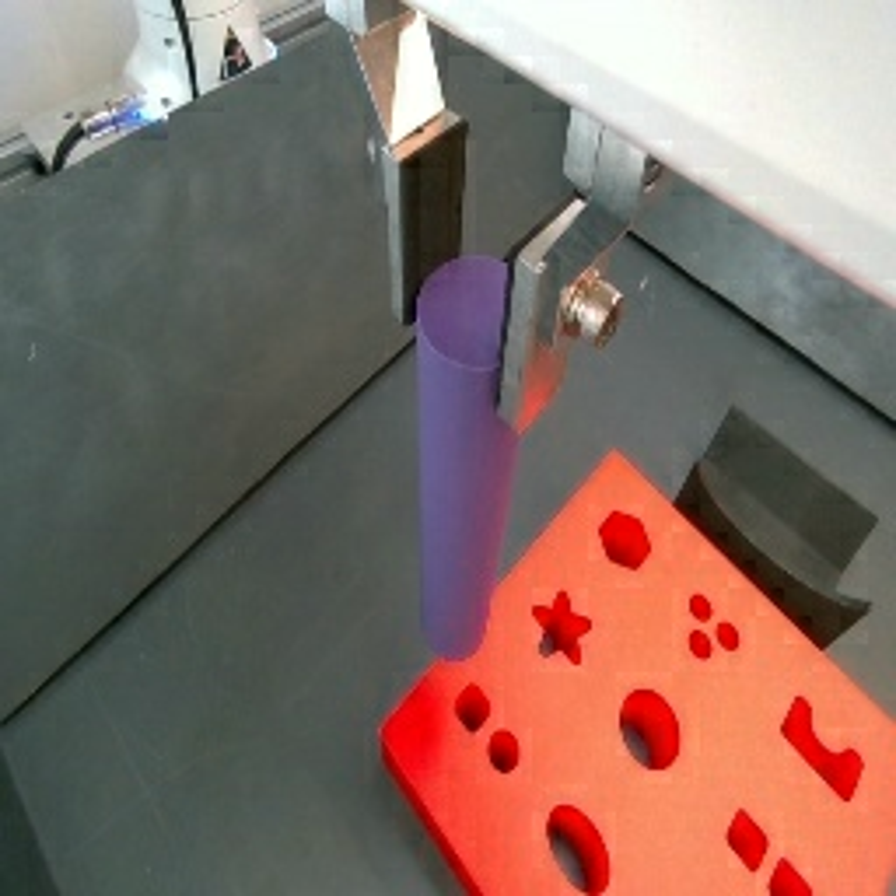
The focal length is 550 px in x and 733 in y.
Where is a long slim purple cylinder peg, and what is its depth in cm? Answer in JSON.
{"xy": [456, 456], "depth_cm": 17.3}
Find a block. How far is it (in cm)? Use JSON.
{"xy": [684, 701], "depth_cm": 32.3}
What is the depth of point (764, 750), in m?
0.312
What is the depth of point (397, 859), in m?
0.324
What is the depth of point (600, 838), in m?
0.291
